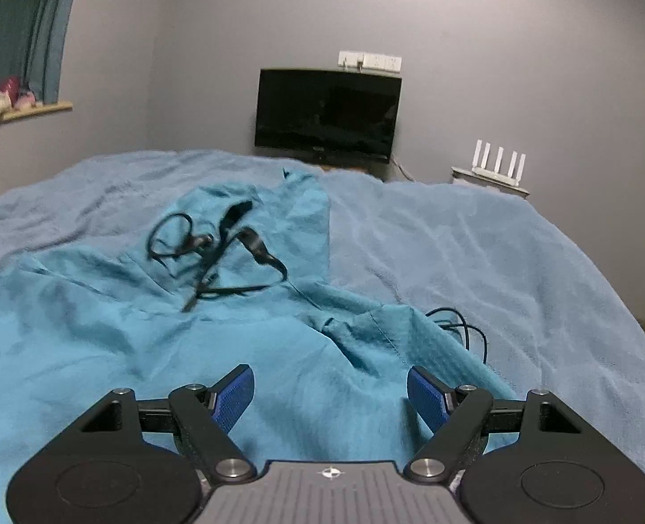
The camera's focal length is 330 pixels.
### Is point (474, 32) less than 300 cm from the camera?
yes

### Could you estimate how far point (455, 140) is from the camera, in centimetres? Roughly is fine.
About 156 cm from the camera.

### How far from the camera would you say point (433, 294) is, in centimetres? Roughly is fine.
Close to 36 cm.

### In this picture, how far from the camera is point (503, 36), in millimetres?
It's 1281 mm away.

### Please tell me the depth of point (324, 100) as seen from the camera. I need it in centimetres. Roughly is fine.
I'd estimate 158 cm.

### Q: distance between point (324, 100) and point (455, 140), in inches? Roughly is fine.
It's about 27 in.

